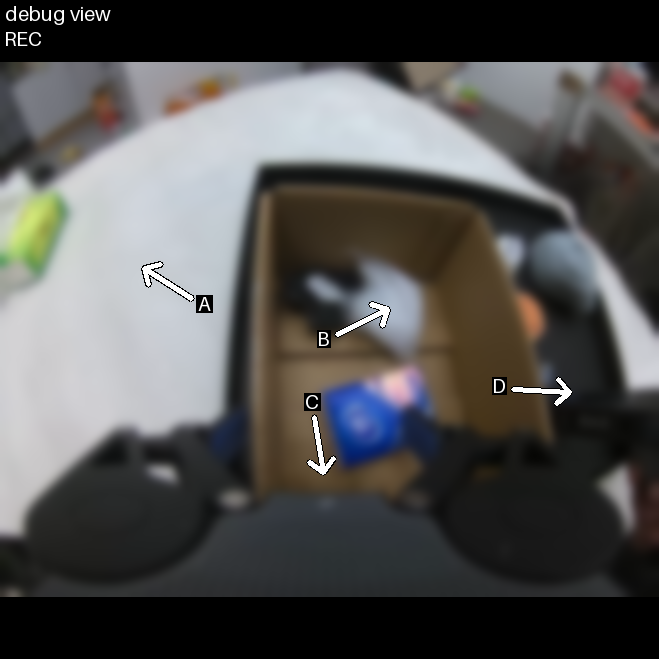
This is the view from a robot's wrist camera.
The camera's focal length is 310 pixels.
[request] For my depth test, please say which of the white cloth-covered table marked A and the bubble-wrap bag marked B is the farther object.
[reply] white cloth-covered table
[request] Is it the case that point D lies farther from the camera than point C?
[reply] Yep.
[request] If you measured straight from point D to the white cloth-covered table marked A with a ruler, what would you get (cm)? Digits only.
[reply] 47.3
